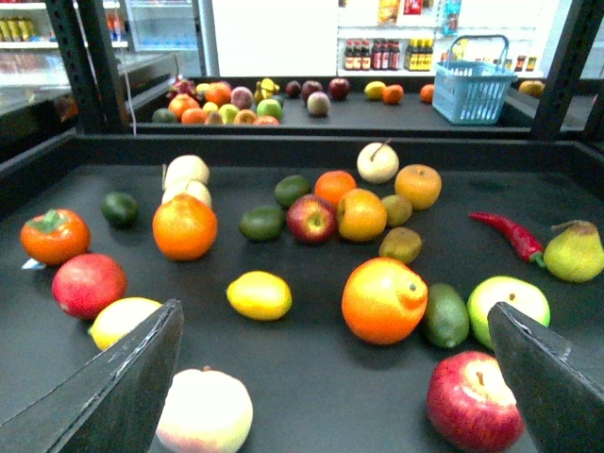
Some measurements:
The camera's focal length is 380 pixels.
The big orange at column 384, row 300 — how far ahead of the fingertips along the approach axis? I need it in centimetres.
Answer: Approximately 24.4 centimetres
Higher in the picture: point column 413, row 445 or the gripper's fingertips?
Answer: The gripper's fingertips
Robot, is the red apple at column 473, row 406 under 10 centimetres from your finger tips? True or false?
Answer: False
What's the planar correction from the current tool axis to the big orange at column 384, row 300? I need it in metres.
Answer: Right: 0.082 metres / down: 0.204 metres
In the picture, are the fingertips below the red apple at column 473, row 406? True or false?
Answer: False
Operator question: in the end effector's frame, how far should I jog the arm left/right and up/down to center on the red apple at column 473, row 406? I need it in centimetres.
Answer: Right: 13.2 centimetres / down: 20.8 centimetres
